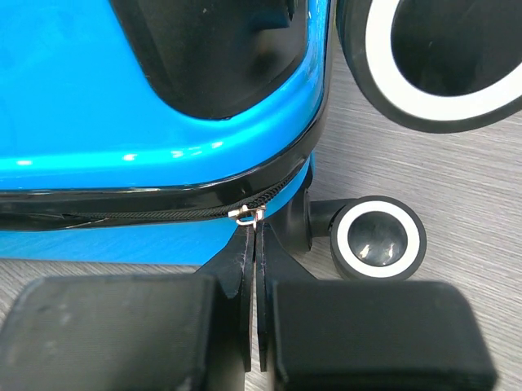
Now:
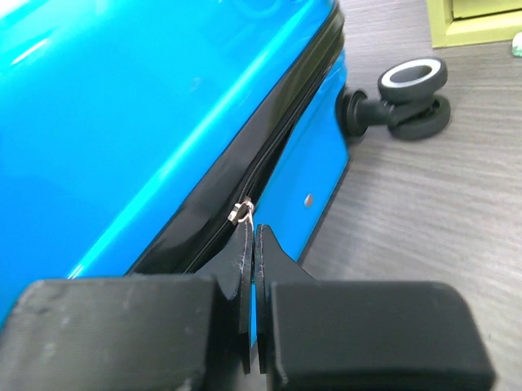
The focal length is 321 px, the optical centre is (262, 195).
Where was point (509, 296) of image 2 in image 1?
[428, 139]
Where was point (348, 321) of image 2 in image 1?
on the gripper
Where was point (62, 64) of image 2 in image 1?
out of view
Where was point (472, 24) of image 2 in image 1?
out of view
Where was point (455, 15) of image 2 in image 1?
out of view
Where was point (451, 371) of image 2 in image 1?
on the gripper
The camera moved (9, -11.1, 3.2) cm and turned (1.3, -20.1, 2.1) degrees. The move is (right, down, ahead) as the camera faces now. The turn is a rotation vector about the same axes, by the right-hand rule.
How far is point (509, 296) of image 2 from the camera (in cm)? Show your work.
In image 1: (428, 139)
Lens distortion: small
Corrected for the turn = (428, 139) rotated by (-1.3, 20.1, -2.1) degrees = (607, 120)
Disparity in y = 120 − 296 = -176 px
Pixels from centre = 120 − 195 = -75 px
Depth = (focal length × move down − pixels from centre × move ahead) ÷ disparity = (321 × (-11.1) − (-75) × 3.2) ÷ (-176) = (-3563.1 − (-240)) ÷ (-176) = -3323.1 ÷ (-176) = 18.9 cm
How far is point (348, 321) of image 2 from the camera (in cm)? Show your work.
In image 1: it moves with the camera, so can't triangulate
Estimated depth ≈ 3.2 cm
